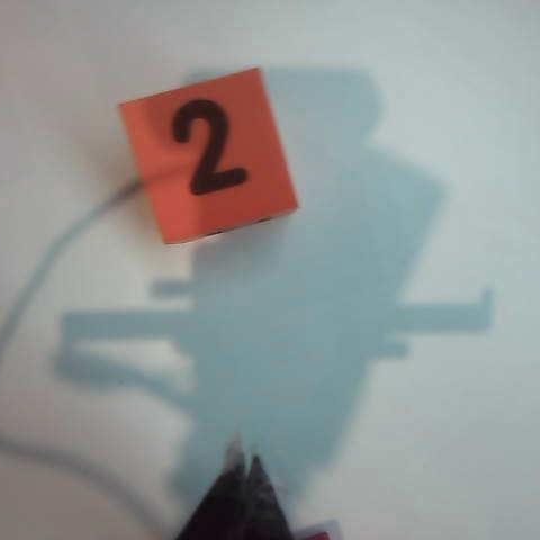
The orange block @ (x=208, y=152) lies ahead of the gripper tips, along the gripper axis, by 109 mm.
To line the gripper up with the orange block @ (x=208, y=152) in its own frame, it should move 23 mm to the left and 23 mm up.
